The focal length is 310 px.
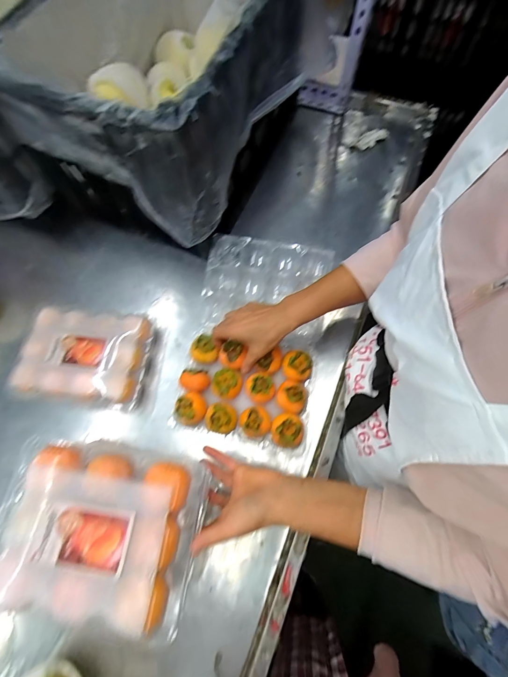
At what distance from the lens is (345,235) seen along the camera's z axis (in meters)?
0.608

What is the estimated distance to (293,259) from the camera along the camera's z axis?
54.6 centimetres

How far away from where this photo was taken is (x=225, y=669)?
392 millimetres

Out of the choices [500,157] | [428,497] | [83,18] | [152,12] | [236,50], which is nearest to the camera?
[500,157]

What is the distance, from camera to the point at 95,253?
0.635 m

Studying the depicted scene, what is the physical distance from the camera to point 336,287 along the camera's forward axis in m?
0.419

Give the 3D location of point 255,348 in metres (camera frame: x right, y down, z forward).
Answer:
(0.002, 0.015, 0.456)

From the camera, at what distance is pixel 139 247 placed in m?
0.623

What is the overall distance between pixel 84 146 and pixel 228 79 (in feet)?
0.752

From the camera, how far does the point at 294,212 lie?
2.094 feet

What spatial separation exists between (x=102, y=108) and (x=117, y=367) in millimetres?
349

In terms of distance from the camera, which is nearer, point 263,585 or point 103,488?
point 103,488

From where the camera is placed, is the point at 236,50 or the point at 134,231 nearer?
the point at 236,50

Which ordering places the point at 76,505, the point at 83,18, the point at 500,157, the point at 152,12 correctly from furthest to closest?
the point at 152,12 → the point at 83,18 → the point at 76,505 → the point at 500,157

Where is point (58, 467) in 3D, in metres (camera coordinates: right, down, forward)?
(-0.220, 0.146, 0.345)

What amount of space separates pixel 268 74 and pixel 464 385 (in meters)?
0.576

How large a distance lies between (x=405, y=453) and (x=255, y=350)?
236mm

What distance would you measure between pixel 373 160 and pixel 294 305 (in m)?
0.456

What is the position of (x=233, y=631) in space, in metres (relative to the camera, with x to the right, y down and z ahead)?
(-0.027, 0.390, 0.406)

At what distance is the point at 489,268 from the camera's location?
0.199m

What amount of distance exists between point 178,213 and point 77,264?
1.045 feet

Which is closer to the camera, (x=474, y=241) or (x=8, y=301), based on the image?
(x=474, y=241)

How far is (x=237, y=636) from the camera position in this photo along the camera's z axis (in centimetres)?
40.3
